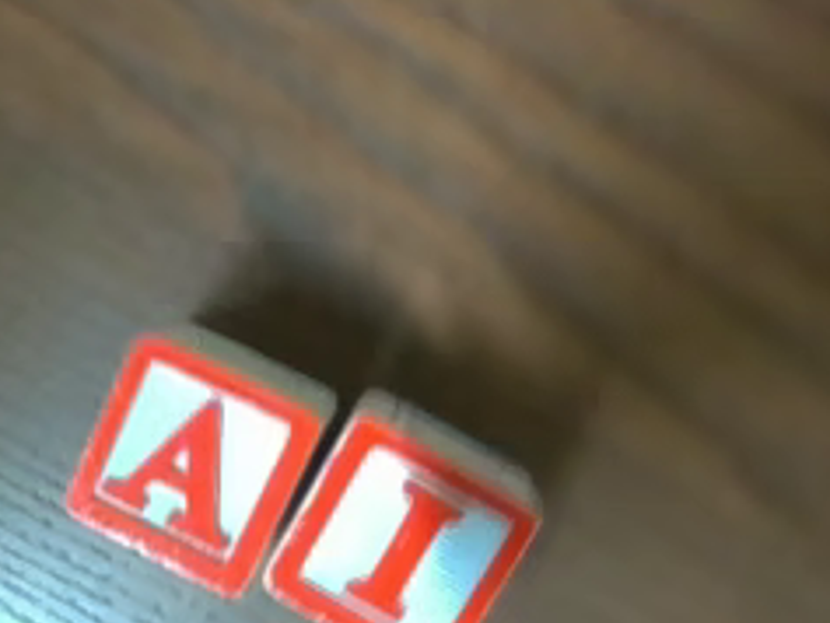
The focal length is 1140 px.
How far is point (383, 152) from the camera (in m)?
0.183
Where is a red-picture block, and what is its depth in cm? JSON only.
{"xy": [415, 523], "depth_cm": 15.8}
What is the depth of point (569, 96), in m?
0.177
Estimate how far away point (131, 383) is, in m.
0.162
